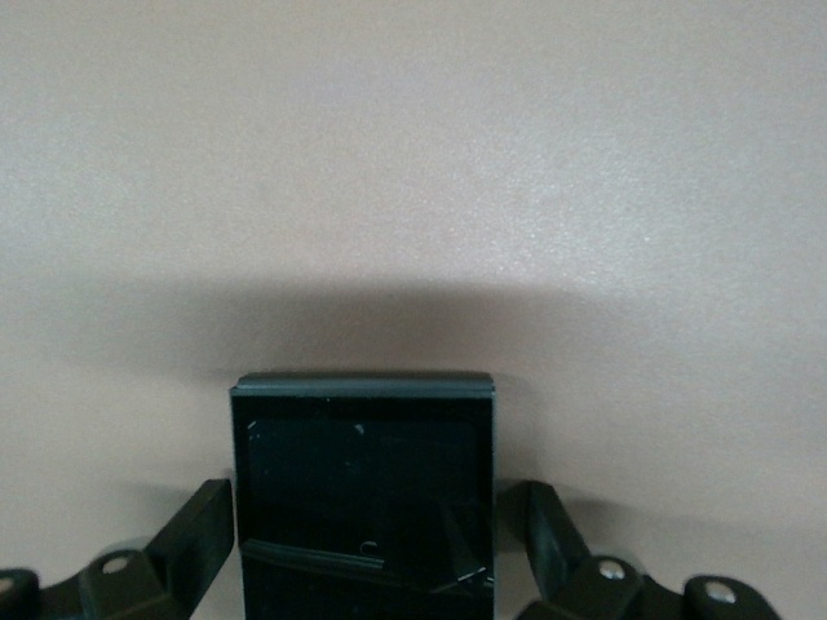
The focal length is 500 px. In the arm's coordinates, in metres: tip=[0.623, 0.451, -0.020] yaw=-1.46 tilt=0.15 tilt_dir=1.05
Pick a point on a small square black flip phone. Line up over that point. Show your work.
Small square black flip phone: pixel (363, 497)
Where the gripper would land: (383, 493)
Error right in the image ≈ 0.000 m
Error up in the image ≈ 0.011 m
Image right, in the arm's axes = (cos(yaw), sin(yaw)) = (cos(-1.46), sin(-1.46)) = (0.111, -0.994)
Image up, in the arm's axes = (-sin(yaw), cos(yaw)) = (0.994, 0.111)
Move = error right * image right + error up * image up = 0.000 * (0.111, -0.994) + 0.011 * (0.994, 0.111) = (0.011, 0.001) m
Target = tip + move = (0.623, 0.451) + (0.011, 0.001) = (0.634, 0.452) m
Length of the move = sqrt(0.011^2 + 0.001^2) = 0.011 m
Lined up already (within 0.02 m)? 0.011 < 0.02, so yes
